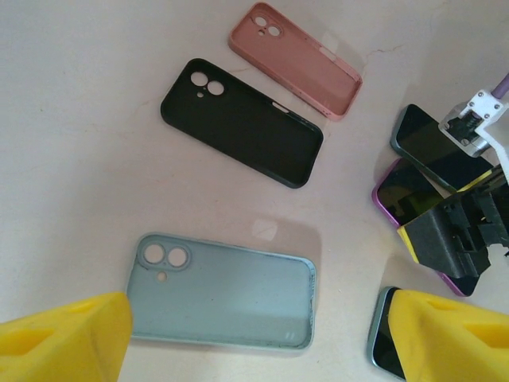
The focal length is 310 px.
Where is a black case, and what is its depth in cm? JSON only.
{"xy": [239, 122], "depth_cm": 29.8}
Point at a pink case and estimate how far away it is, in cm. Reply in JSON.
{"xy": [290, 57], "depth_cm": 34.4}
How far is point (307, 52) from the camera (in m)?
0.354
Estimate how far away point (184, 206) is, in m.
0.259
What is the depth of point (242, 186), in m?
0.281
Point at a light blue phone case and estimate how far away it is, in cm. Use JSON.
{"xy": [231, 294], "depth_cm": 24.7}
